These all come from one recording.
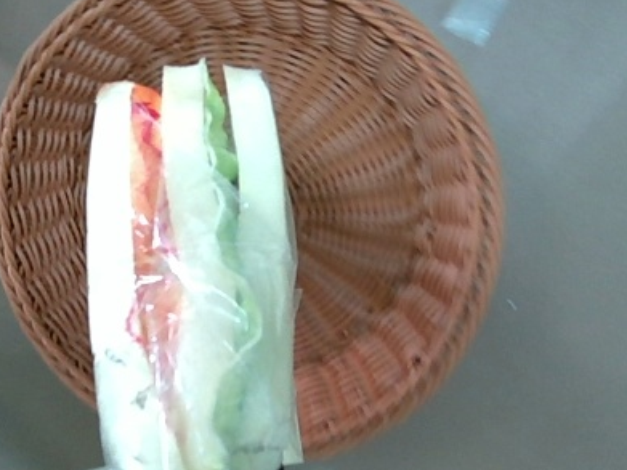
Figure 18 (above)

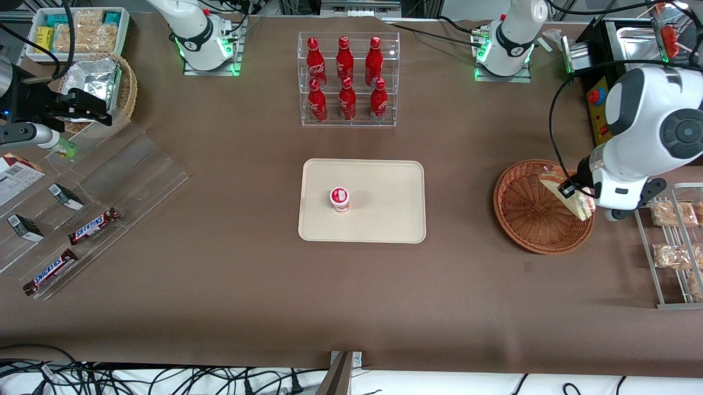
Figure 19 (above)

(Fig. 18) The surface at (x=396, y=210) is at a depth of 15.0 inches.
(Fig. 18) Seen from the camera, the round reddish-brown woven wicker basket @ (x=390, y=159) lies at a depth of 14.7 inches.
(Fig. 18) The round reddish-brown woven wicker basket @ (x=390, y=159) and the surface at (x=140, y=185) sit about 9.5 inches from each other.
